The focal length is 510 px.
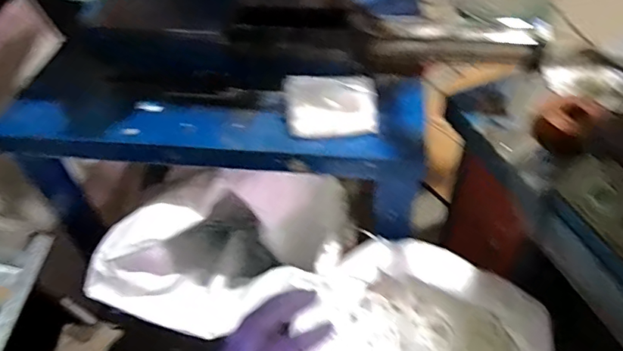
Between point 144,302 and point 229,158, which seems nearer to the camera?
point 229,158

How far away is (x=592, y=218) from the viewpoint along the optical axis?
0.672m

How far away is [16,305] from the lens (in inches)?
33.74

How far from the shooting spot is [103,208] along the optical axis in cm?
140.4

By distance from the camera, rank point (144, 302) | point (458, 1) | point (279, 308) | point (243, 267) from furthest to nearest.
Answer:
point (458, 1)
point (243, 267)
point (144, 302)
point (279, 308)

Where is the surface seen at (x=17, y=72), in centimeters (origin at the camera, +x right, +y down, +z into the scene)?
(-69.5, -24.4, 122.0)

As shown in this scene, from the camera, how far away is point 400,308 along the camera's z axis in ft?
2.716

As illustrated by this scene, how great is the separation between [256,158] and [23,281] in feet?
1.514

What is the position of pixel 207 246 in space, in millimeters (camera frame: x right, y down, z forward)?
(-257, 173, 1271)

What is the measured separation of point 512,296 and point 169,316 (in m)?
0.560

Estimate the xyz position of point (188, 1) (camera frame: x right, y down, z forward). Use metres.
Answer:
(-0.193, -0.275, 0.803)

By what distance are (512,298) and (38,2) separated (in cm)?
123.3

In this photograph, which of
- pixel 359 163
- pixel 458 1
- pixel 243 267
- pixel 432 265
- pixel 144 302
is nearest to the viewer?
pixel 359 163

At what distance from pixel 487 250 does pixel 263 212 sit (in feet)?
1.401

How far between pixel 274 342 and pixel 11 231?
82.0 cm

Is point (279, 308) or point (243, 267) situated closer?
point (279, 308)

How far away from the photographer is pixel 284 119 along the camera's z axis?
2.442 ft

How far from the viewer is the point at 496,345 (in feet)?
2.454

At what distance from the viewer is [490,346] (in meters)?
0.766

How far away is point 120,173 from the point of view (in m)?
1.381

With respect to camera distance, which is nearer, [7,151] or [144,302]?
[7,151]

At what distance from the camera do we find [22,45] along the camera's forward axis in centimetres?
119.2

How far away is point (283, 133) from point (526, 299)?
1.390ft
